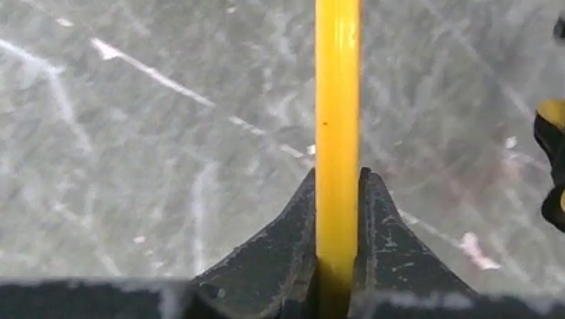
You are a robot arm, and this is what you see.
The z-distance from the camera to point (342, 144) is 9 centimeters.
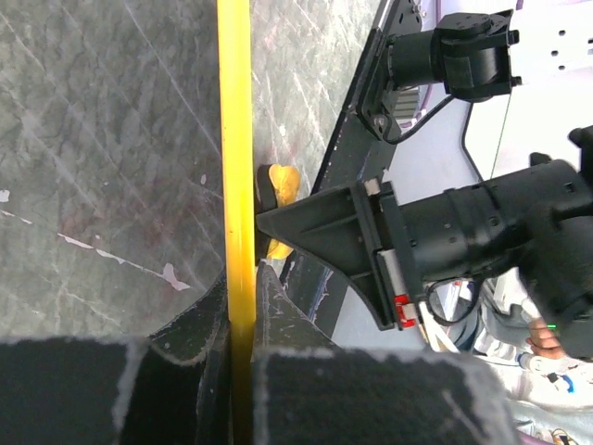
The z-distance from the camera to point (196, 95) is 31 centimeters.
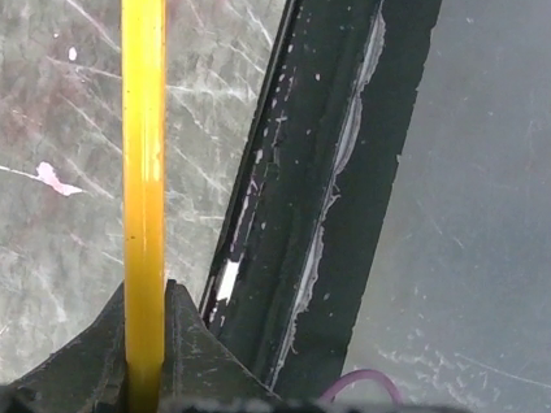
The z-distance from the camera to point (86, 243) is 36 centimeters.
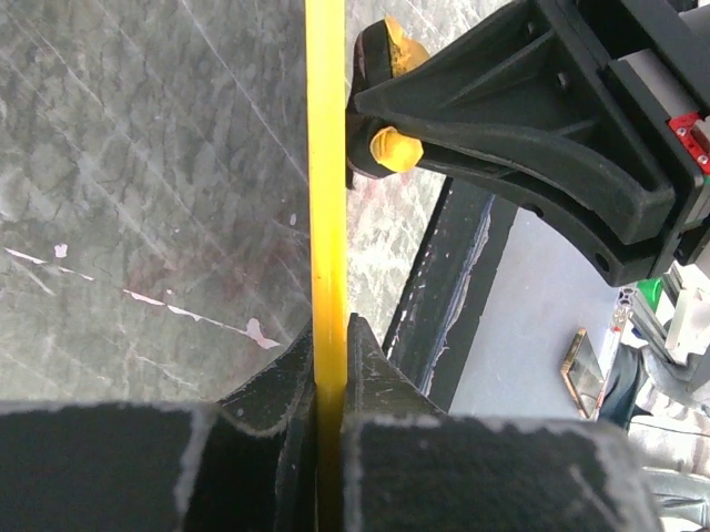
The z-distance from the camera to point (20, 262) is 23 centimeters.
